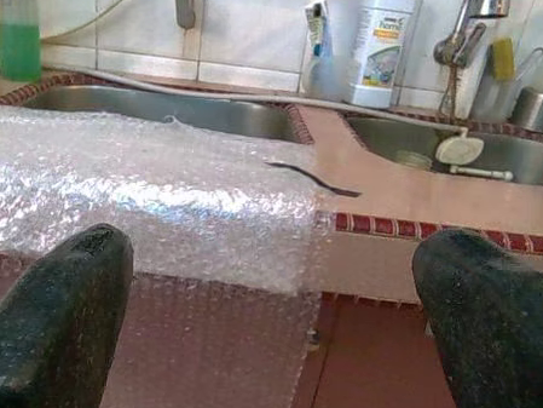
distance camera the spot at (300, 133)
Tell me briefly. The camera is 26.9 in from the spot at (300, 133).
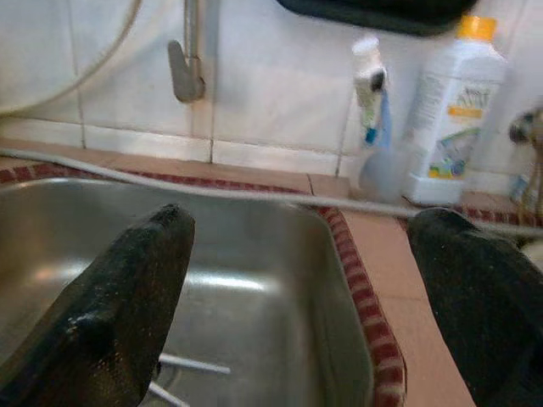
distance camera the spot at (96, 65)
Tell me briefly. The camera is 17.2 in from the spot at (96, 65).
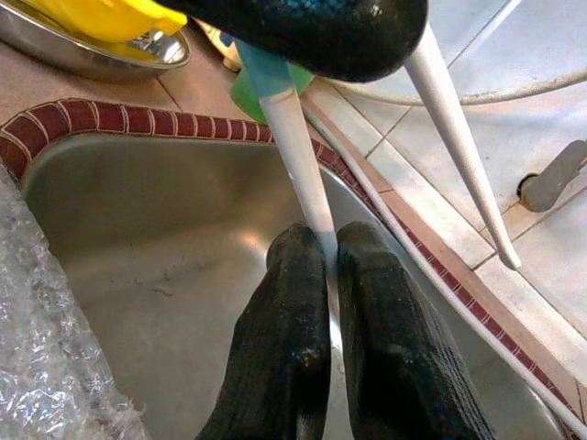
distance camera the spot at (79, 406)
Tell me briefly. The camera is 3.7 in from the spot at (79, 406).
